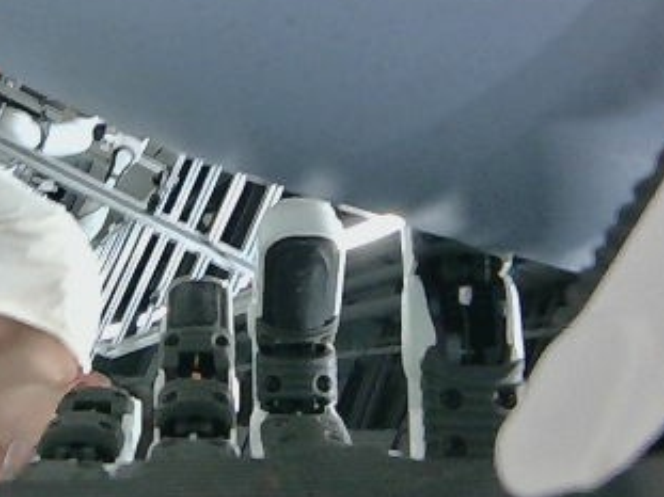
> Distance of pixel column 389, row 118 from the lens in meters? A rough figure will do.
0.14 meters
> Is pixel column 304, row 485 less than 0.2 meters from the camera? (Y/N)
Y
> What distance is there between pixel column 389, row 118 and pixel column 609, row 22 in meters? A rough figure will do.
0.03 meters
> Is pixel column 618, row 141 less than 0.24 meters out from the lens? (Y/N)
Y
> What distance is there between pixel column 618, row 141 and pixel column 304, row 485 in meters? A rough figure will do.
0.06 meters
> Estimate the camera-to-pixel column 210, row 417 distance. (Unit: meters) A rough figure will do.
0.21 meters
